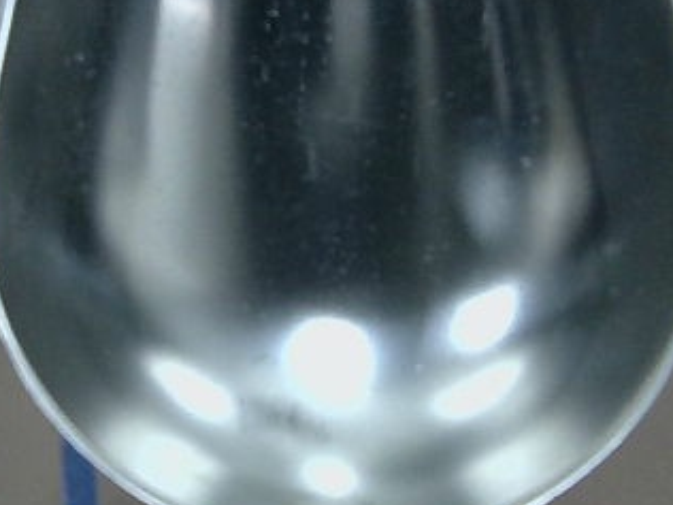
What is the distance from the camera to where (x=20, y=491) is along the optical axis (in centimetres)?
27.5

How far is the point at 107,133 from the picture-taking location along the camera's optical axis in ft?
0.596

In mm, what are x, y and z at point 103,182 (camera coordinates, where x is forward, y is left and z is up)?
(181, 43, 13)

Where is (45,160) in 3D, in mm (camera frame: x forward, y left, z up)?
(178, 54, 17)

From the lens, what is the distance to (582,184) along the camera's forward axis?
0.184m

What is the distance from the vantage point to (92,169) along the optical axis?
181 millimetres

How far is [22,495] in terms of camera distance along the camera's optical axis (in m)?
0.275

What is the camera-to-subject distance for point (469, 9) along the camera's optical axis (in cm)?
18.5

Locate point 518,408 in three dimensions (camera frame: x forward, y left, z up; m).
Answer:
(0.177, -0.032, -0.027)

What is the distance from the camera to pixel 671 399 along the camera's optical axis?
0.893 feet

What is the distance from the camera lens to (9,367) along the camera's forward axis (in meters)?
0.276

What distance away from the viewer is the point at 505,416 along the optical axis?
0.578 feet
